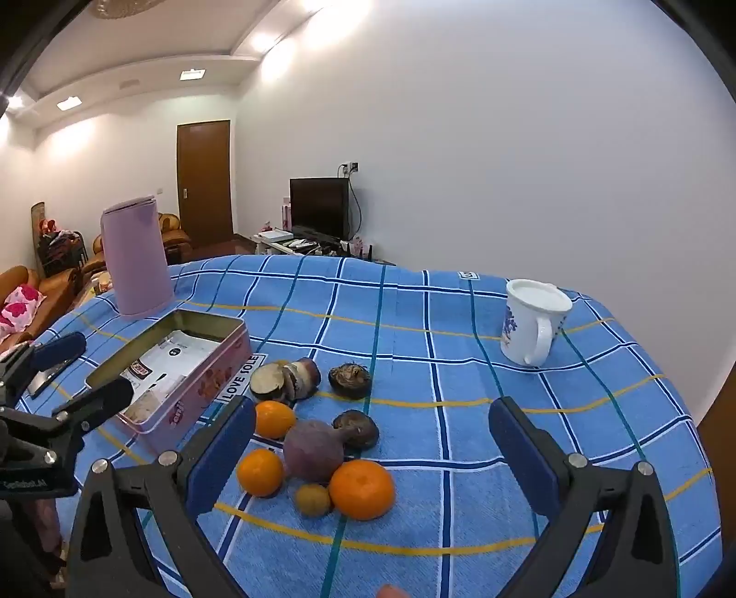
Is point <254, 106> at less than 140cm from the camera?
No

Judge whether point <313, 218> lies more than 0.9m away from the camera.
Yes

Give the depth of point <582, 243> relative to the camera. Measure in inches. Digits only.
36.3

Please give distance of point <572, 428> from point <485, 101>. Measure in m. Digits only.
1.441

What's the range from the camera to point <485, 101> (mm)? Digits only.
1002

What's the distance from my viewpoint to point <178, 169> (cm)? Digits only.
303.0

